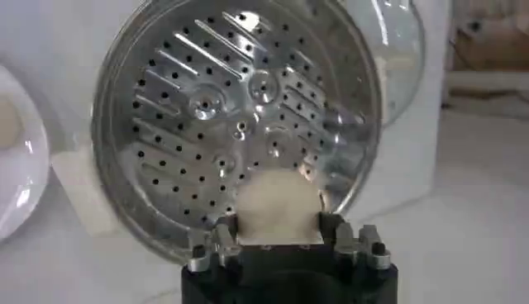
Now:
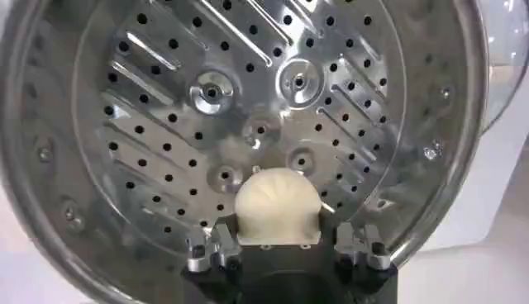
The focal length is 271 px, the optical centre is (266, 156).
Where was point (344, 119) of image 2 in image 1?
[299, 108]
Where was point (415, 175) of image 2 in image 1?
[353, 141]
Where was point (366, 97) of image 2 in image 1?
[311, 90]
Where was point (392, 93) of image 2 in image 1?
[327, 85]
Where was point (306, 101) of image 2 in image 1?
[270, 100]
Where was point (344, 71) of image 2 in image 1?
[292, 75]
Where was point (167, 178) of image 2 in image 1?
[182, 171]
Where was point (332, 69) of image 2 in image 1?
[284, 75]
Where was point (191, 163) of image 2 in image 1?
[197, 157]
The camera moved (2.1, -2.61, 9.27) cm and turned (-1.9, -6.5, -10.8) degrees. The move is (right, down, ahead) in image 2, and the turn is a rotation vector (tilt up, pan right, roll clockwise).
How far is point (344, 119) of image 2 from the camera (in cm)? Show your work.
Same point in image 1: (299, 108)
Lens distortion: small
Corrected for the turn = (299, 108) rotated by (1.9, 6.5, 10.8) degrees = (341, 108)
Parallax in y = 108 − 119 = -11 px
Pixels from centre = 108 − 156 = -48 px
Depth = (focal length × move down − pixels from centre × move ahead) / parallax = (271 × (-2.61) − (-48) × 9.27) / (-11) = (-707.31 − (-444.96)) / (-11) = -262.35 / (-11) = 23.9 cm
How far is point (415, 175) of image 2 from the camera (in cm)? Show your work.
Same point in image 1: (353, 141)
Lens distortion: small
Corrected for the turn = (353, 141) rotated by (1.9, 6.5, 10.8) degrees = (391, 151)
Parallax in x = 391 − 415 = -24 px
Pixels from centre = 391 − 266 = 125 px
Depth = (focal length × move right − pixels from centre × move ahead) / parallax = (271 × 2.1 − 125 × 9.27) / (-24) = (569.1 − 1158.75) / (-24) = -589.65 / (-24) = 24.6 cm
